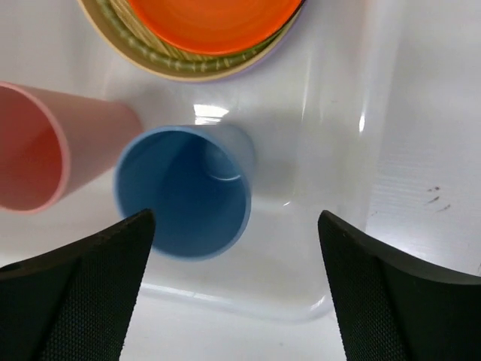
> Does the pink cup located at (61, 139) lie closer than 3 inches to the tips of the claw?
No.
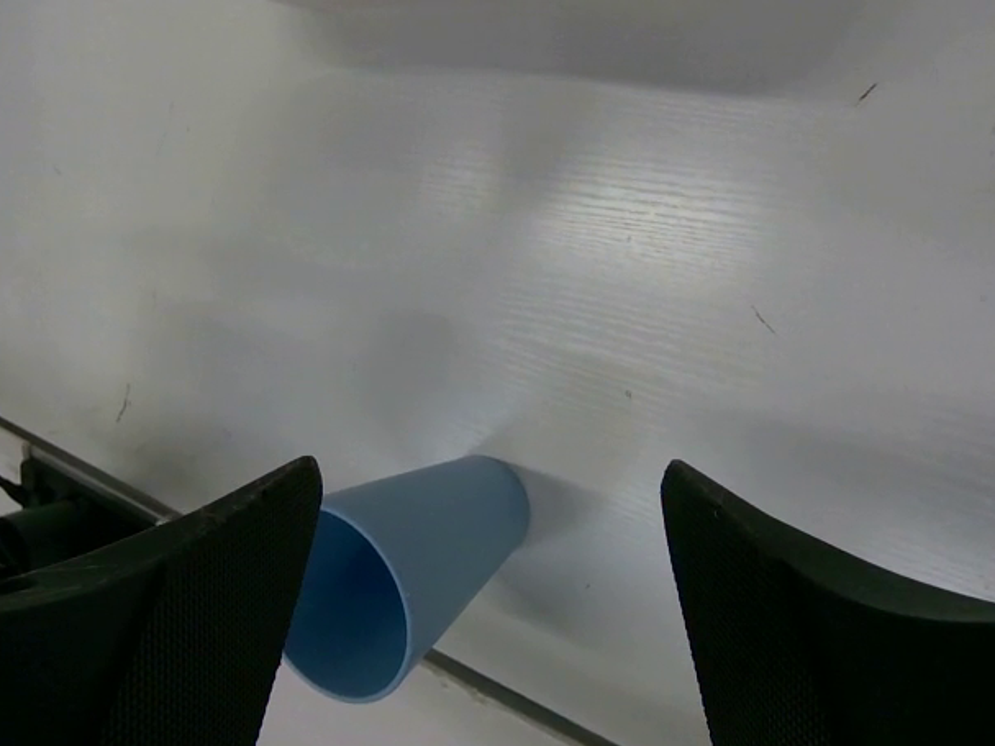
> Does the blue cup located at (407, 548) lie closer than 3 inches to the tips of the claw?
No.
